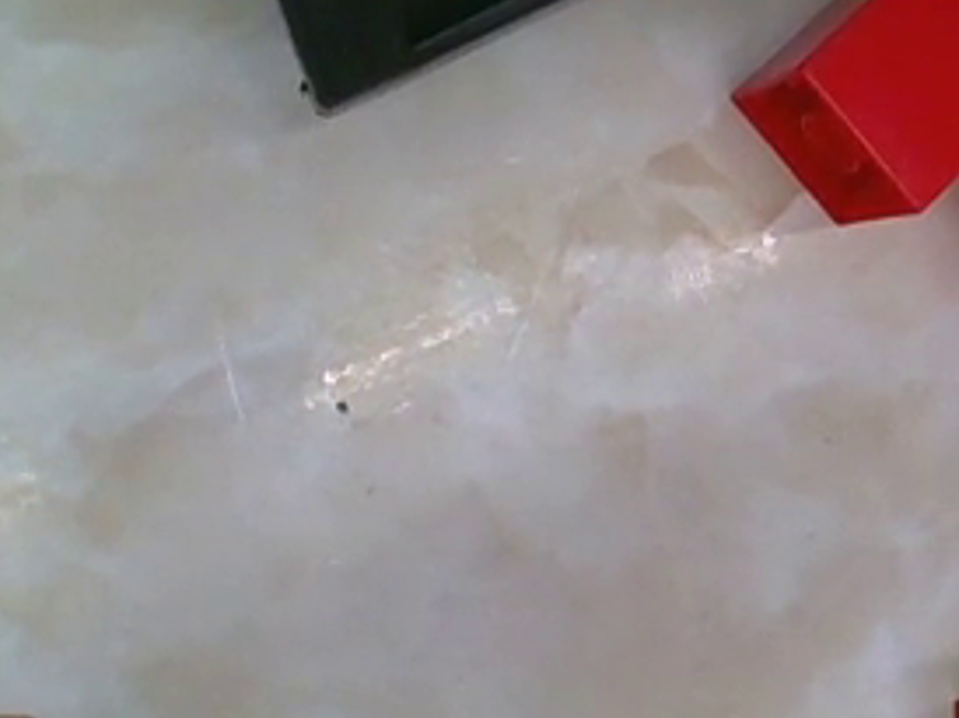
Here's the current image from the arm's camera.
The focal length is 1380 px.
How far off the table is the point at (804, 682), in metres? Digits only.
0.000
